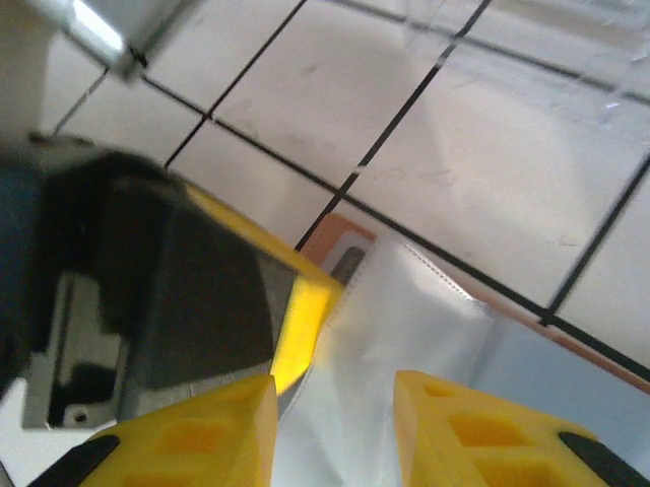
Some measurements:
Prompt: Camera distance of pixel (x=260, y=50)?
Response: Approximately 23.7 cm

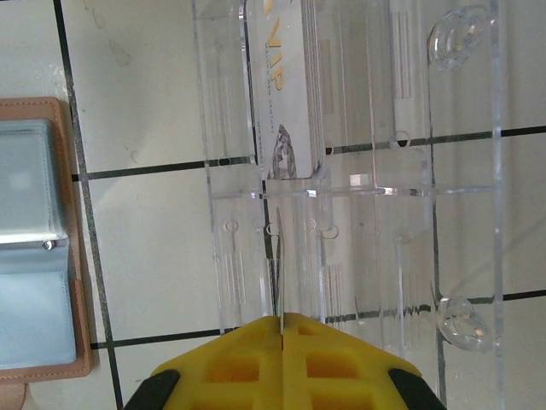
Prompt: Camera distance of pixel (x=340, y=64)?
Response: Approximately 18.9 cm

